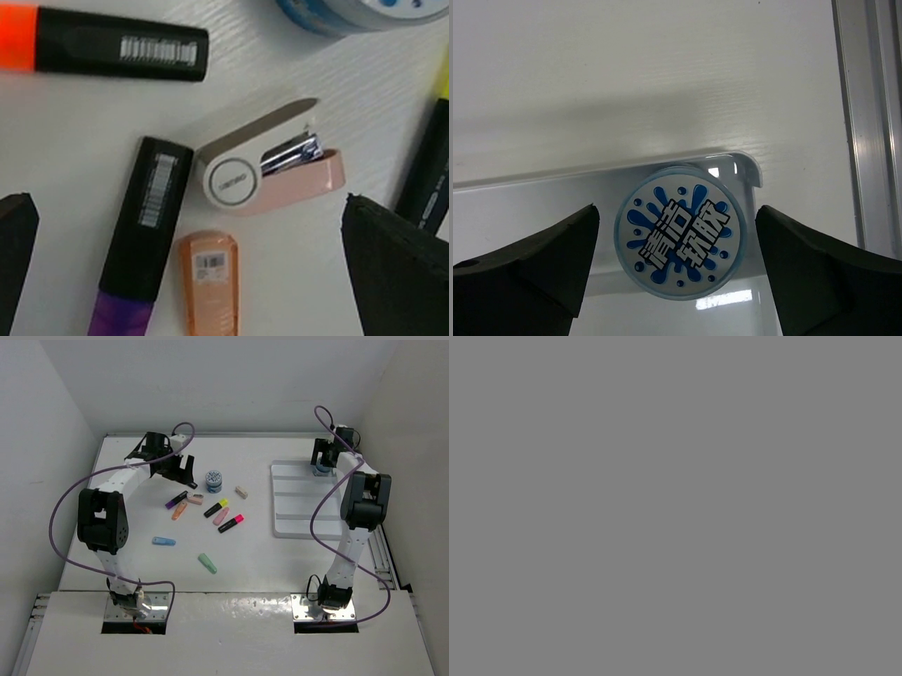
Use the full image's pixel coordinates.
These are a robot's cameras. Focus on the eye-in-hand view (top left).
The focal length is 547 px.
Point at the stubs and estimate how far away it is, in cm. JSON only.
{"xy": [212, 314], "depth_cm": 25.4}
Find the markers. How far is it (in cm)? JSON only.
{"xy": [78, 40], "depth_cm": 22.4}
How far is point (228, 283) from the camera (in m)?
0.25
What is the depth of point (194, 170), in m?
0.25
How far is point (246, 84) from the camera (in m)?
0.25
